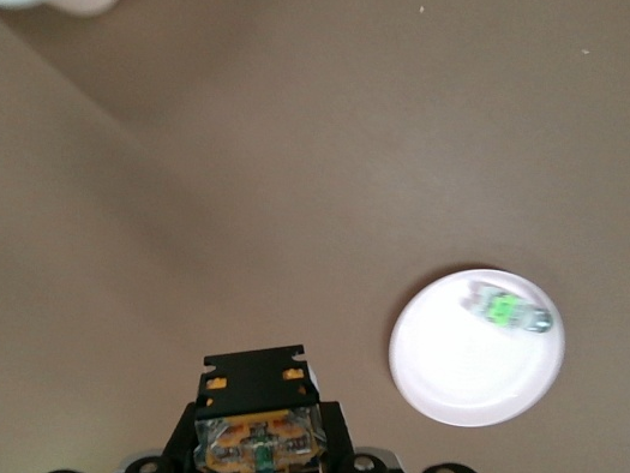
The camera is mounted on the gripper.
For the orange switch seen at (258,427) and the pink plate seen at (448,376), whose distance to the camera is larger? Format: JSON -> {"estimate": "pink plate"}
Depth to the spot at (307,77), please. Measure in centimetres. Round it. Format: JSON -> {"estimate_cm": 47}
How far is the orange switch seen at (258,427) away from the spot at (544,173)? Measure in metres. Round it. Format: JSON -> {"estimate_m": 0.46}
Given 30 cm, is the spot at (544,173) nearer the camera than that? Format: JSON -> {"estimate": false}
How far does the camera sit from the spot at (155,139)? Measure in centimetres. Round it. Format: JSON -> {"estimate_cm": 48}
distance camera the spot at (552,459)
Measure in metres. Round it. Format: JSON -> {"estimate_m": 0.55}
